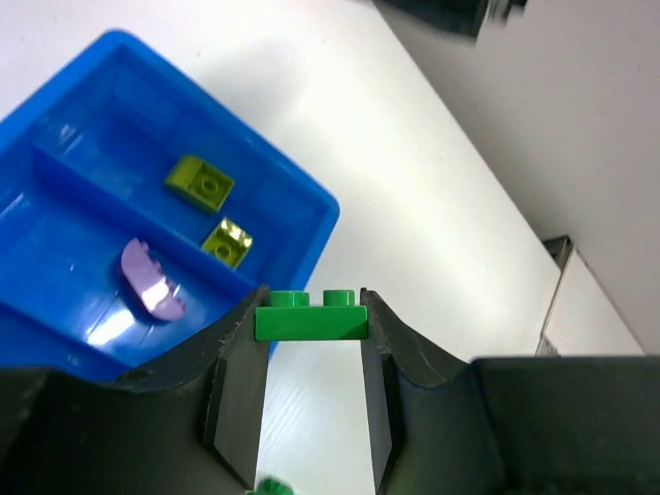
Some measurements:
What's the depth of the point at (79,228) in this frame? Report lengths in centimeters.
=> 29.0
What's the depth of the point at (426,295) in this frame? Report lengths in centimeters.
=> 47.4
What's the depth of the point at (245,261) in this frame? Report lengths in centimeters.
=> 35.5
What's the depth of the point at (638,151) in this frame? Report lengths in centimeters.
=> 54.0
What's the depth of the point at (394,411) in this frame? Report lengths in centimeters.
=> 6.8
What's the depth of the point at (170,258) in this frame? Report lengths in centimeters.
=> 30.9
